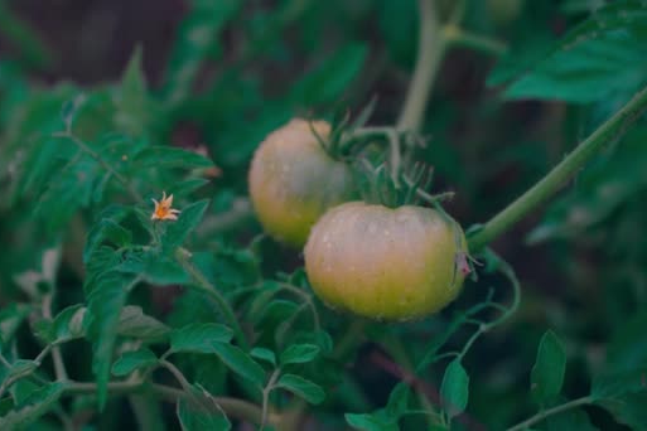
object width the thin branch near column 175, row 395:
0.5 centimeters.
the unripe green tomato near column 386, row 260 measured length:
7.4 centimeters.
